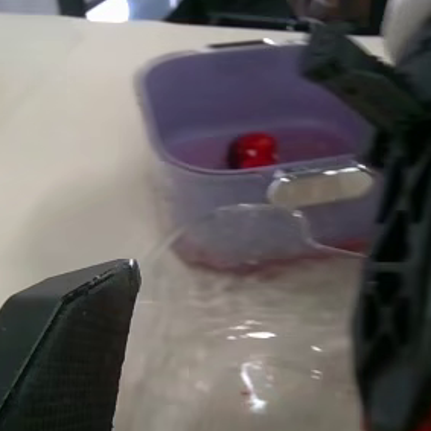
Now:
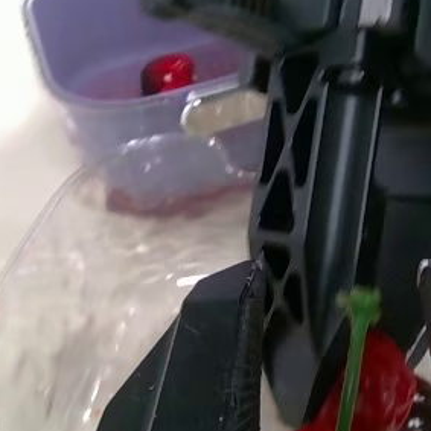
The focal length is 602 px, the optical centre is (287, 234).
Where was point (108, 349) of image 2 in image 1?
[174, 391]
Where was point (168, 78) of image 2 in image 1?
[252, 155]
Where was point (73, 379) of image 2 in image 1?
[146, 412]
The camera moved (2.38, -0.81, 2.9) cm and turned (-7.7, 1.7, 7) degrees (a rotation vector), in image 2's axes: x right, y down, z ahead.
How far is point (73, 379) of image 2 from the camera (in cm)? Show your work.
Match in image 1: (146, 412)
Lens distortion: small
With the camera's turn undone = (146, 412) rotated by (7.7, -1.7, -7) degrees = (149, 344)
Parallax in x = 149 - 73 = 76 px
Pixels from centre = 149 - 287 = -138 px
Depth = (focal length · move right - pixels from centre · move ahead) / parallax = (602 · 2.38 - (-138) · 2.9) / 76 = (1432.76 - (-400.2)) / 76 = 1832.96 / 76 = 24.1 cm
